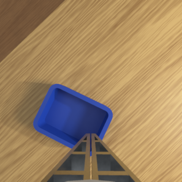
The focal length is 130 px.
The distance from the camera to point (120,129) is 27.2 cm.
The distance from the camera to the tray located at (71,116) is 27.2 cm.
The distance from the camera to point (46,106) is 24.2 cm.
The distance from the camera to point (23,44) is 28.4 cm.
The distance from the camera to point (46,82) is 27.9 cm.
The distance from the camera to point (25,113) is 27.7 cm.
